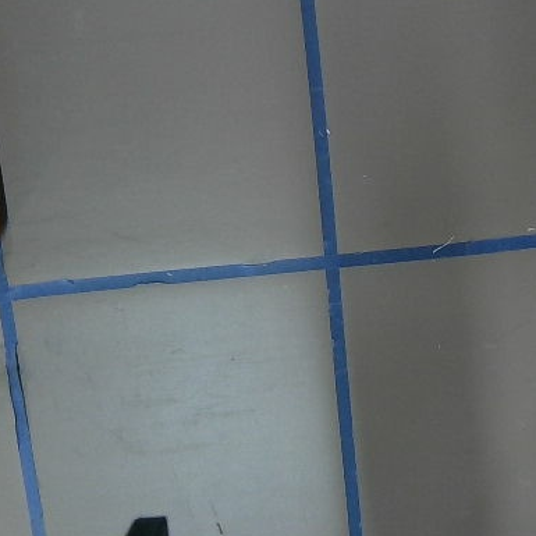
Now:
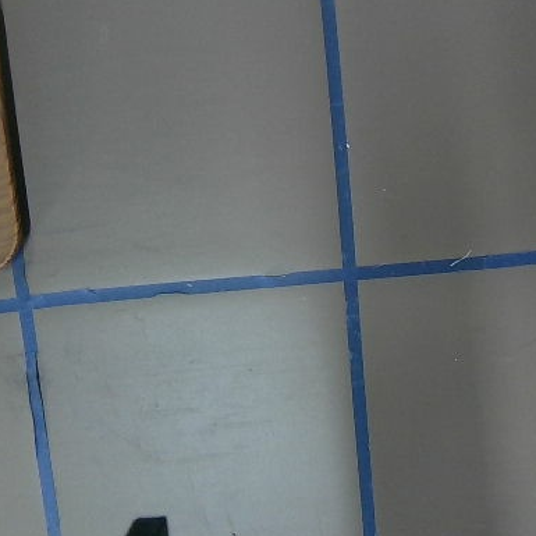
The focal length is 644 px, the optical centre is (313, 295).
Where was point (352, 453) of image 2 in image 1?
[336, 441]
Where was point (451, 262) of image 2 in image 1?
[434, 248]
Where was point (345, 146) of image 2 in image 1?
[325, 132]
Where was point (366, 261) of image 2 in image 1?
[348, 248]
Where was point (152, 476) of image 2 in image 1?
[135, 468]
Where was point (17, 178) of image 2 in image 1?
out of view
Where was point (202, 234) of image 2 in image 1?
[182, 223]
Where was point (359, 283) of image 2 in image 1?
[341, 270]
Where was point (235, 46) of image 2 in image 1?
[213, 31]
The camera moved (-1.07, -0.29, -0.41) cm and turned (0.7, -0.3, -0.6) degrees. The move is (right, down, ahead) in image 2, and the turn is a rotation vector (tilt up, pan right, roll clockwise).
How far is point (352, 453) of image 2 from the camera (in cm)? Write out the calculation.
Same point in image 1: (336, 441)
Lens distortion: small
Corrected for the turn = (336, 441) rotated by (-0.7, 0.3, 0.6) degrees = (338, 450)
Parallax in x = 338 - 352 = -14 px
Pixels from centre = 338 - 313 = 25 px
Depth = (focal length × move right - pixels from centre × move ahead) / parallax = (644 × (-1.07) - 25 × (-0.41)) / (-14) = (-689.08 - (-10.25)) / (-14) = -678.83 / (-14) = 48.5 cm
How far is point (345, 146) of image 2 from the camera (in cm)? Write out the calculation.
Same point in image 1: (325, 132)
Lens distortion: small
Corrected for the turn = (325, 132) rotated by (-0.7, 0.3, 0.6) degrees = (330, 140)
Parallax in x = 330 - 345 = -15 px
Pixels from centre = 330 - 313 = 17 px
Depth = (focal length × move right - pixels from centre × move ahead) / parallax = (644 × (-1.07) - 17 × (-0.41)) / (-15) = (-689.08 - (-6.97)) / (-15) = -682.11 / (-15) = 45.5 cm
